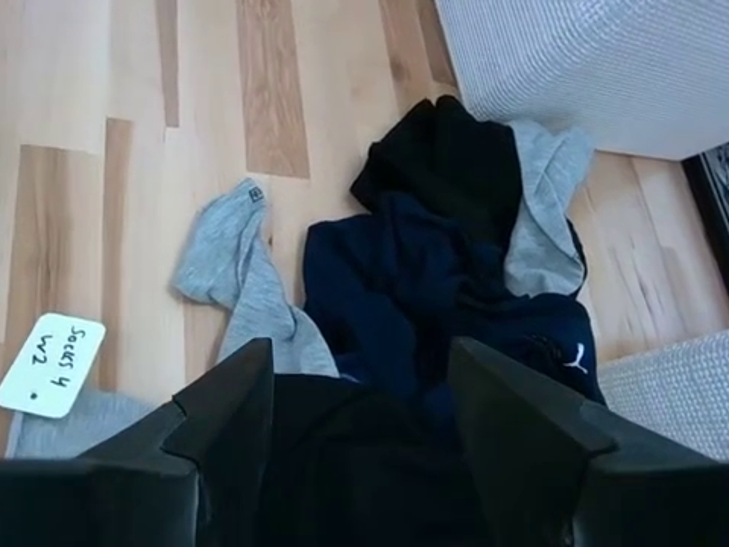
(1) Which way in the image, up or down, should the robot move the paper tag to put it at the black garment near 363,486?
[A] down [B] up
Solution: A
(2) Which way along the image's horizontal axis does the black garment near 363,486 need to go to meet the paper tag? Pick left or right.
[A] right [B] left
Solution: B
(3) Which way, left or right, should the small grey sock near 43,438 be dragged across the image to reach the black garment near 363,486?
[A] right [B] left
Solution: A
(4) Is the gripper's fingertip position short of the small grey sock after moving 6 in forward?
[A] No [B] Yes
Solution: A
